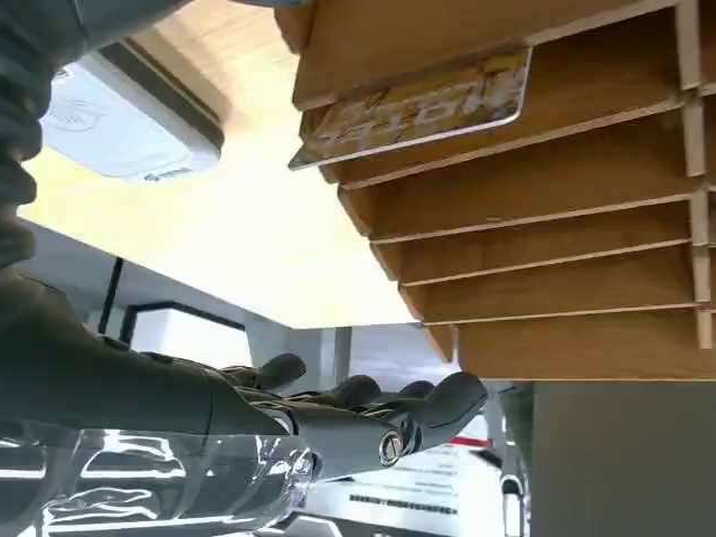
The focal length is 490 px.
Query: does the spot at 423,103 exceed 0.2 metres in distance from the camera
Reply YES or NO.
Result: NO
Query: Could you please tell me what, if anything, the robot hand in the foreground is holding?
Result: Nothing that can be seen clearly
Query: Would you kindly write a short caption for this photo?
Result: A dark robotic hand reaches near a slotted wooden rack holding a card marked "HOTEL" on a bright tabletop.
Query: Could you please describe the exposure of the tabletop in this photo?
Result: Overexposed, with strong glare
